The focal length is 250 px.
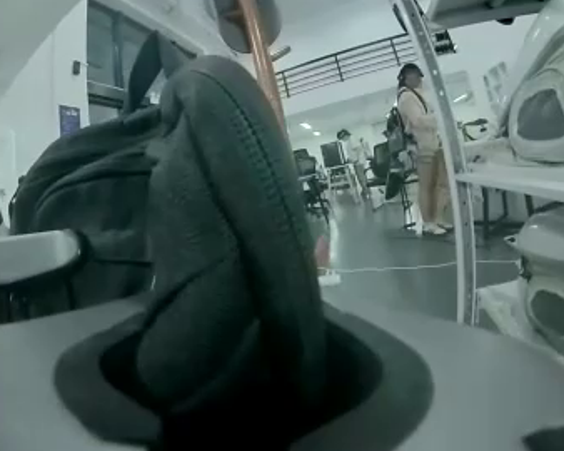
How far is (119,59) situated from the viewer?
310.5 centimetres

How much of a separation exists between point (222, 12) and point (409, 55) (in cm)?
618.6

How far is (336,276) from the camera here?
5.984 feet

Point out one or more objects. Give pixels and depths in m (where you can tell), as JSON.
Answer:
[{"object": "bag", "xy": [227, 226]}, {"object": "rack", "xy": [252, 34], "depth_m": 0.341}]

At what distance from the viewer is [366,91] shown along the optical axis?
506.9cm

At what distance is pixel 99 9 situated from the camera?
252.5 centimetres

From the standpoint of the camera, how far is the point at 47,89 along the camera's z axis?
1917mm

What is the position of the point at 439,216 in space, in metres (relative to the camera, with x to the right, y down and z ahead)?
(1.446, -0.030, 2.201)

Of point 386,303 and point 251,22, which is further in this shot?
point 386,303

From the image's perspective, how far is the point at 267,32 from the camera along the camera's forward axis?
352 mm

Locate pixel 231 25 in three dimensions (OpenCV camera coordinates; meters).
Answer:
(-0.081, -0.345, 0.343)

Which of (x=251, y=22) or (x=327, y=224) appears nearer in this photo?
(x=251, y=22)

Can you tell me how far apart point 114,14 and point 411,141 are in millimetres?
5112

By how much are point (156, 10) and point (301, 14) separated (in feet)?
11.28

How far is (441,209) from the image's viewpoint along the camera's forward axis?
2.19 m

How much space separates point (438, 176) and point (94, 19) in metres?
5.33

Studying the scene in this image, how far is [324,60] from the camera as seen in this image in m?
5.16

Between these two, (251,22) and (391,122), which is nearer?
(251,22)
